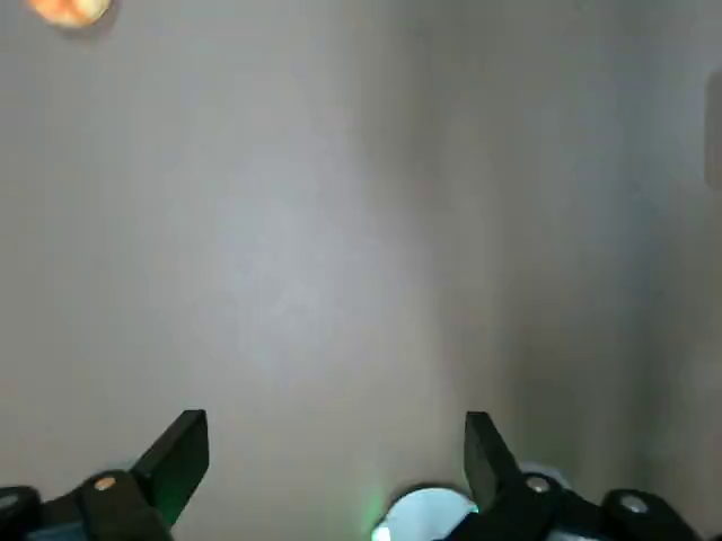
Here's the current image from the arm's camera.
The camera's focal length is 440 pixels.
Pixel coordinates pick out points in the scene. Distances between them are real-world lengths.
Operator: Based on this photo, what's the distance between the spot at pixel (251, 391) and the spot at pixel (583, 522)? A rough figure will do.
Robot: 0.58 metres
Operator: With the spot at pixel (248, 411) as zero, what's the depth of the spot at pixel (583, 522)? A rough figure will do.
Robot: -0.54 metres
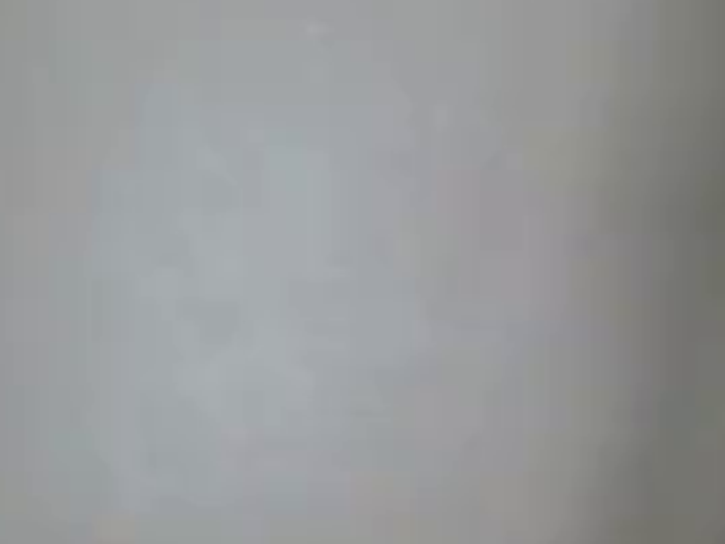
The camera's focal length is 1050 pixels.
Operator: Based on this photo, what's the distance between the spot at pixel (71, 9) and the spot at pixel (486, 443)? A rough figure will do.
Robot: 0.33 metres
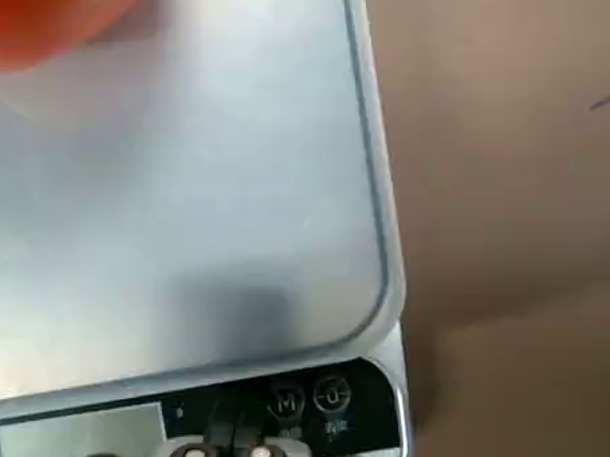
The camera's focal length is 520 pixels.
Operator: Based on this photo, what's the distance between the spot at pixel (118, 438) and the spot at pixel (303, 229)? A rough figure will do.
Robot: 0.09 metres
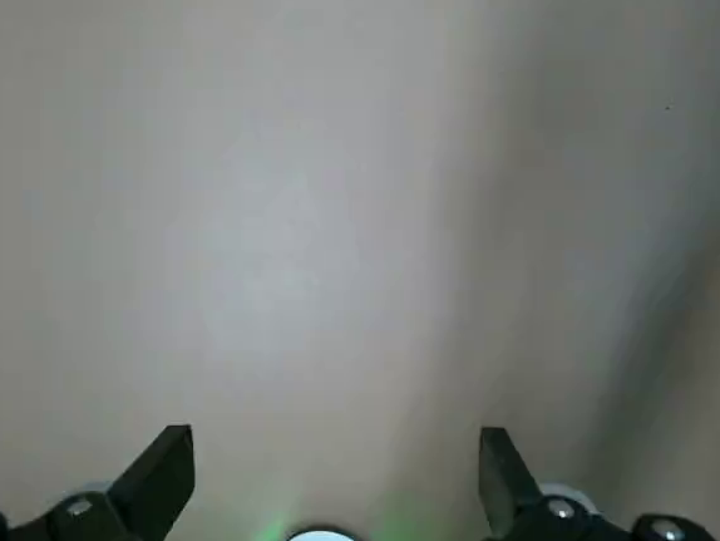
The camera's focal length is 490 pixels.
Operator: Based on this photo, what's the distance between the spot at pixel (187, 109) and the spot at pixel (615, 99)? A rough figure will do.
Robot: 0.49 metres
